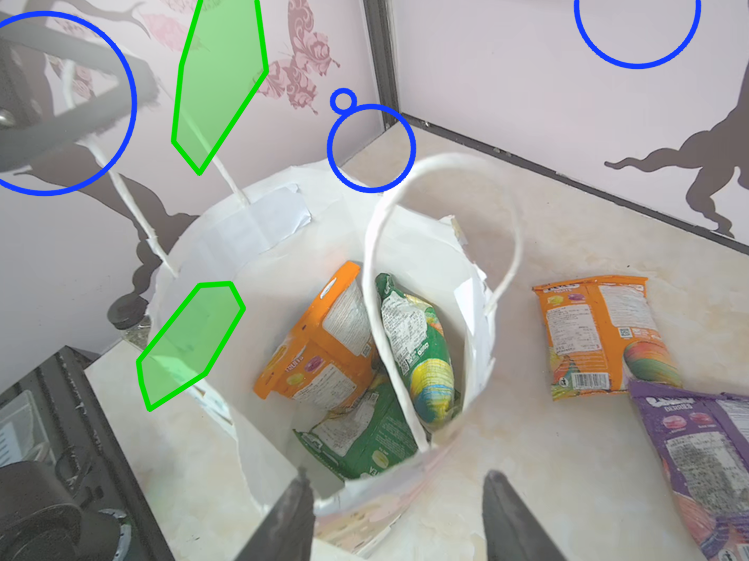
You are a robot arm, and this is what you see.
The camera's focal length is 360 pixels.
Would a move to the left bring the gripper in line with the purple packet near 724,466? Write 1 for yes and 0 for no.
0
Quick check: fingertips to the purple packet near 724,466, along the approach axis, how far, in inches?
Roughly 5.6 in
